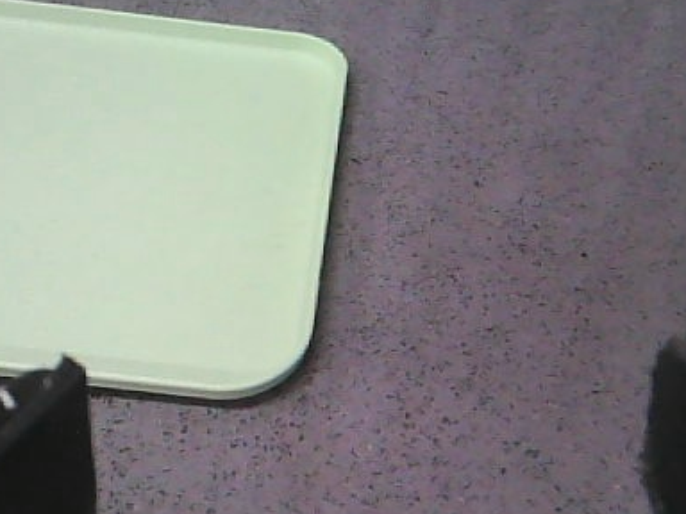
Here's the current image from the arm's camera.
The forward offset of the light-green tray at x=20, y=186 from the gripper's fingertips along the approach axis is 11.6 inches.
The side-to-side move that centers the gripper on the light-green tray is 6.3 inches left.
